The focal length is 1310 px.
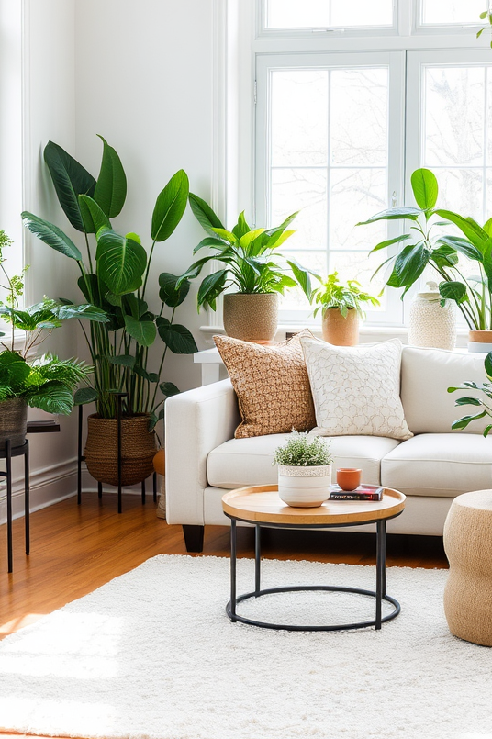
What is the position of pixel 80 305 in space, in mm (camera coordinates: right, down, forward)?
(-750, -291, 5916)

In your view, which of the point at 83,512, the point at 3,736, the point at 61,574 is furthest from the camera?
the point at 83,512

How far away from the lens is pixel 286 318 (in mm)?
6489

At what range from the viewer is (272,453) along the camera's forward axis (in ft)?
16.8

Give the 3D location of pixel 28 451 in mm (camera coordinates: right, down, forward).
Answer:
(-927, 349, 5578)

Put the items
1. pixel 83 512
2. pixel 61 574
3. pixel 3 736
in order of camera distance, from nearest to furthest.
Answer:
1. pixel 3 736
2. pixel 61 574
3. pixel 83 512

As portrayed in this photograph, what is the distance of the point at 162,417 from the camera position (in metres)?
6.47

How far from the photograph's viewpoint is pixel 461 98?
631 cm

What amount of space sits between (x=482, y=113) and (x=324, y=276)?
3.57 ft

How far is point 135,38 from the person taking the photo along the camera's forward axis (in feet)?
21.3

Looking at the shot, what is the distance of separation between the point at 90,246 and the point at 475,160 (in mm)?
1955

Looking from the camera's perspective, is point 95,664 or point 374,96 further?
point 374,96

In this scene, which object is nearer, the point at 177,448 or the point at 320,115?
the point at 177,448

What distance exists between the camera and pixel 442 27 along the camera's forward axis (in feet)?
20.6

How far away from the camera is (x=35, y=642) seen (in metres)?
4.00

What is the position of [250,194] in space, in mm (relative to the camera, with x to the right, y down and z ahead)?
(20, -884, 6602)

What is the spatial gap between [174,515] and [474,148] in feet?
7.86

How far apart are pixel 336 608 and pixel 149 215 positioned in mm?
2746

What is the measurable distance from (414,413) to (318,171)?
1.57 meters

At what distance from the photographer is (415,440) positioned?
5.27 meters

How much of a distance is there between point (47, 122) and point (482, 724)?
399 cm

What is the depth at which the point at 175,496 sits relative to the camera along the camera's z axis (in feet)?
17.1
